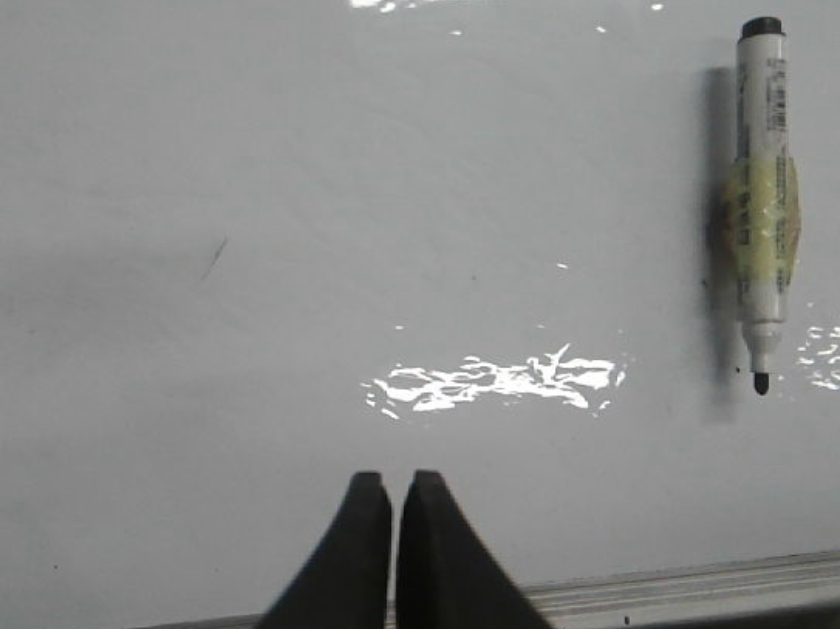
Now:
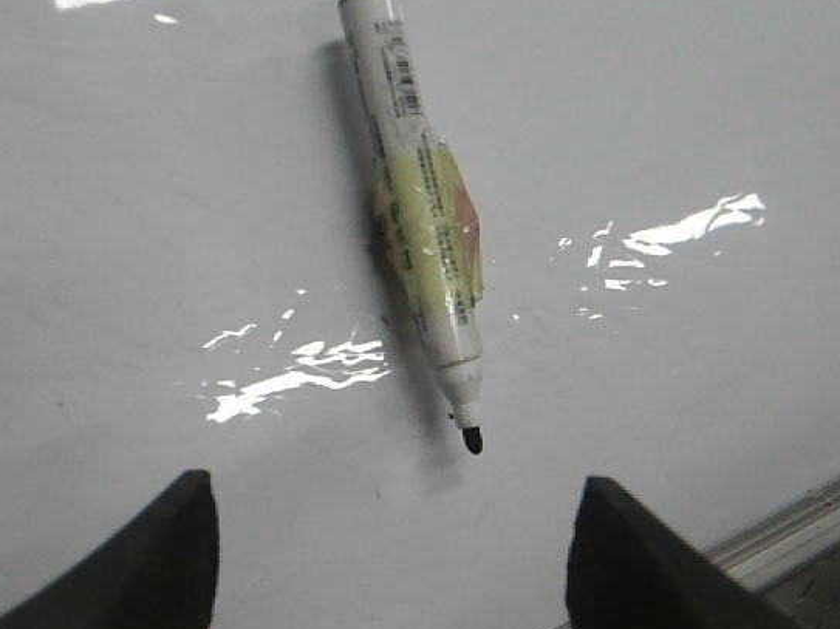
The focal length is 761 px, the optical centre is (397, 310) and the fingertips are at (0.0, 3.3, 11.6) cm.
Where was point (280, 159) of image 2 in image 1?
[657, 146]
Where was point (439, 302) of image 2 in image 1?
[766, 273]
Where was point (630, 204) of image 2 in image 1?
out of view
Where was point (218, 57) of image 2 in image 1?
[630, 63]
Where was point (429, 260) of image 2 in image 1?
[765, 240]
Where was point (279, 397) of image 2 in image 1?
[606, 323]
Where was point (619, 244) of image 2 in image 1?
out of view
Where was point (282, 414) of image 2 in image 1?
[605, 336]
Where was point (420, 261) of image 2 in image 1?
[757, 240]
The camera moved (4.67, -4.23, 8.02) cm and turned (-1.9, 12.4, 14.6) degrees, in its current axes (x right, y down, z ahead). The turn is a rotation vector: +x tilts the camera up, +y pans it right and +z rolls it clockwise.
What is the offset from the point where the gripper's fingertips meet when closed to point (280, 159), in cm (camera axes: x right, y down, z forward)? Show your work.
Match in image 1: (657, 146)
Lens distortion: small
Corrected for the turn = (657, 146) rotated by (1.9, -12.4, -14.6) degrees = (436, 89)
Shift in x = 436 − 280 = 156 px
Pixels from centre = 436 − 397 = 39 px
Depth = (focal length × move right − pixels from centre × move ahead) ÷ shift = (761 × 4.67 − 39 × 8.02) ÷ 156 = (3553.87 − 312.78) ÷ 156 = 3241.09 ÷ 156 = 20.8 cm
Right of the camera = (x − centre x) × depth ÷ focal length = (280 − 397) × 20.8 ÷ 761 = -3.2 cm
Down from the camera = (y − centre y) × depth ÷ focal length = (159 − 310) × 20.8 ÷ 761 = -4.1 cm
Offset = (right, down, depth) − fingertips = (-3.2, -4.1, 20.8) − (0.0, 3.3, 11.6) = (-3.2, -7.4, 9.2) cm
Is that point where the fingertips would close? no
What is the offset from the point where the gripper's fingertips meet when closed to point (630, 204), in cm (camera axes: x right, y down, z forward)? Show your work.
Match in image 1: out of view, so can't triangulate
Depth ≈ 23.8 cm
Right of the camera = (x − centre x) × depth ÷ focal length = (630 − 397) × 23.8 ÷ 761 = 7.3 cm
Down from the camera = (y − centre y) × depth ÷ focal length = (204 − 310) × 23.8 ÷ 761 = -3.3 cm
Offset = (right, down, depth) − fingertips = (7.3, -3.3, 23.8) − (0.0, 3.3, 11.6) = (7.3, -6.6, 12.2) cm
Is that point where the fingertips would close? no
